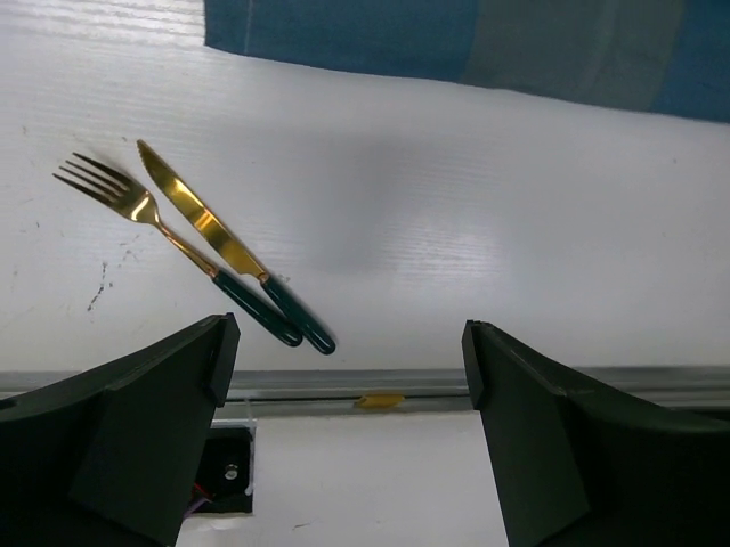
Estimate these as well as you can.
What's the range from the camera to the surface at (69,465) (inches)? 2.8 inches
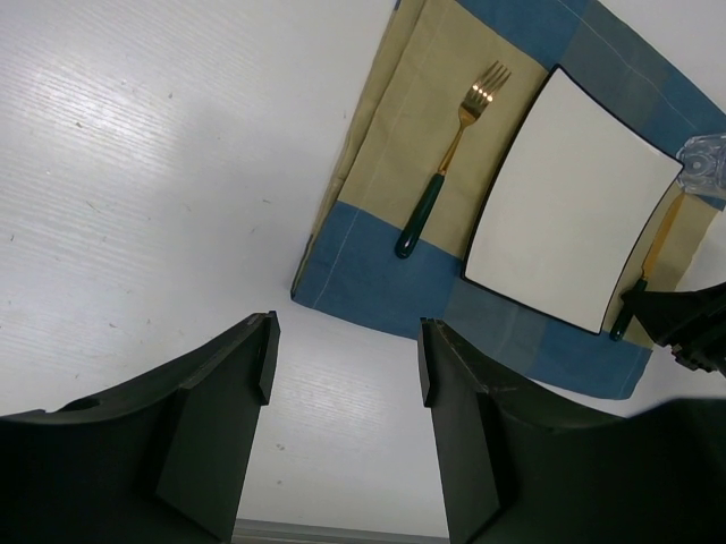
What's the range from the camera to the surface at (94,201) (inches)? 12.6 inches
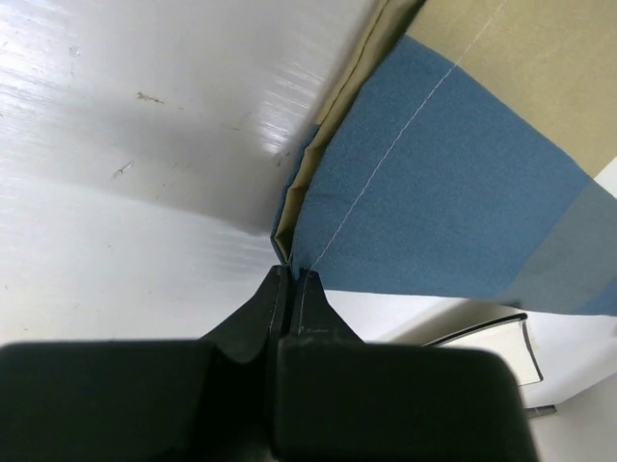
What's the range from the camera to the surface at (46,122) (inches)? 3.9 inches
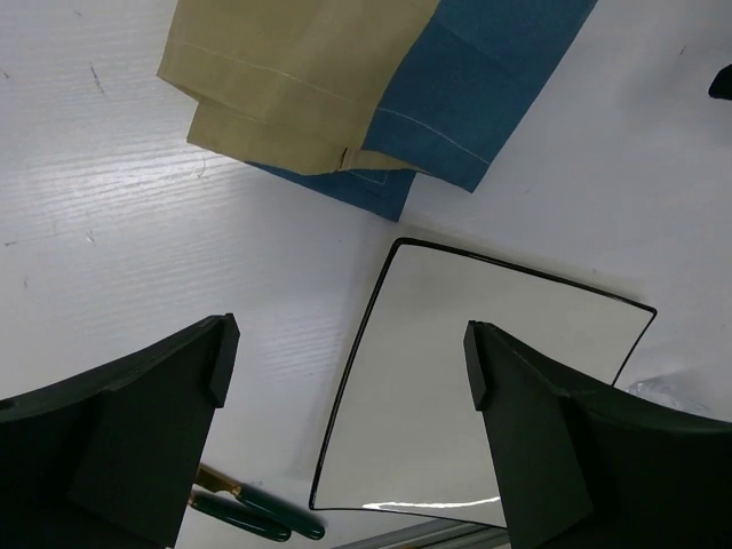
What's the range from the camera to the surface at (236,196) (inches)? 11.1 inches
